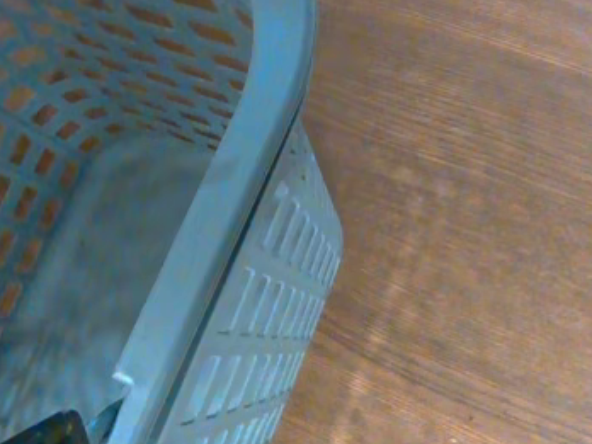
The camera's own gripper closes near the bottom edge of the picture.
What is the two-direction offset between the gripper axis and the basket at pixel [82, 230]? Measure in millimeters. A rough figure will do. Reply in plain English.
Go 227 mm left and 113 mm down.
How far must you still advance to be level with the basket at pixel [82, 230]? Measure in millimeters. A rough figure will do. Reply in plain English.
Still 329 mm.
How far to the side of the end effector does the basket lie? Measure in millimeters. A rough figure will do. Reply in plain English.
227 mm left, roughly.
